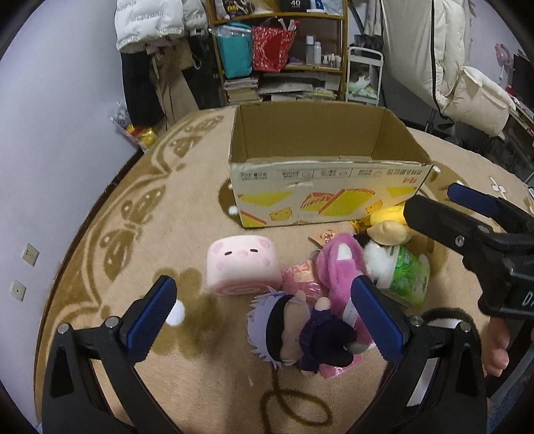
In which direction, left or right, would the green tissue pack travel across the frame if it were brought toward the middle?
Answer: left
If the pink pig cube at column 241, row 263 and the yellow plush at column 388, row 225 traded places, would the pink pig cube at column 241, row 263 then be on the left or right of the yellow plush at column 388, row 225 in the photo?
Answer: right
If motion from the green tissue pack's position to the purple-haired doll's position continued one more equal step, would it end up to the right or left of the purple-haired doll?
Answer: left
Once the picture is rotated 180 degrees, which would have the smaller top-origin y pixel value, the purple-haired doll or the yellow plush at column 388, row 225?
Answer: the purple-haired doll
In standard image pixel coordinates, would the check x(the pink pig cube at column 241, row 263) < x(the yellow plush at column 388, row 225) pass?
Answer: yes
Which fits the blank to make this false, farther from or closer to: 'the yellow plush at column 388, row 225 is ___ the camera than the white trolley'?
Answer: farther from
